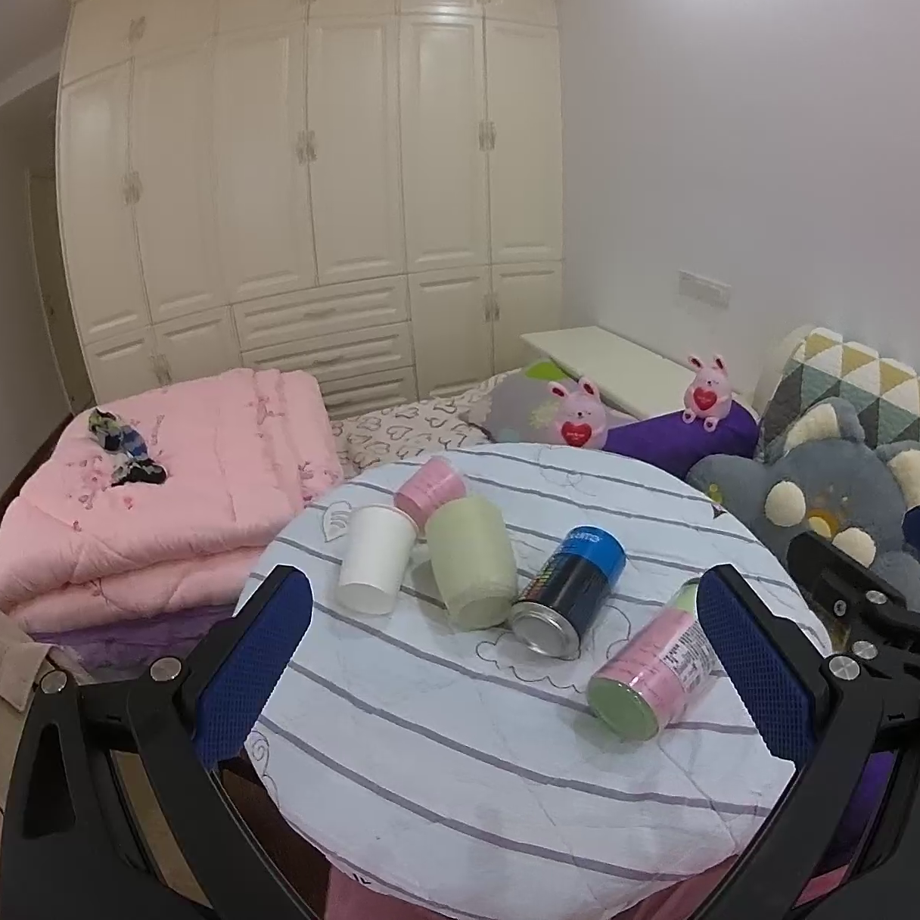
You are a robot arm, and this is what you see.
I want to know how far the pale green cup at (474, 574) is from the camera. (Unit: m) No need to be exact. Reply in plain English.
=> From the lens, the pale green cup at (474, 574) is about 0.38 metres away.
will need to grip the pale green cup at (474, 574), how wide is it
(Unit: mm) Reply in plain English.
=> The physical width of the pale green cup at (474, 574) comes out to 75 millimetres.
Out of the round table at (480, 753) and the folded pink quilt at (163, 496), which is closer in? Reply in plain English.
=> Between the round table at (480, 753) and the folded pink quilt at (163, 496), the one more in the foreground is the round table.
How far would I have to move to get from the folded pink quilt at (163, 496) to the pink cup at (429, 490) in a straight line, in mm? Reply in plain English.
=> The Euclidean distance from the folded pink quilt at (163, 496) to the pink cup at (429, 490) measures 707 millimetres.
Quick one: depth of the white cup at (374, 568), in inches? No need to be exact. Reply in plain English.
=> The depth of the white cup at (374, 568) is 15 inches.
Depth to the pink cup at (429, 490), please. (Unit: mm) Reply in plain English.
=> Looking through the camera, the pink cup at (429, 490) is about 493 millimetres away.
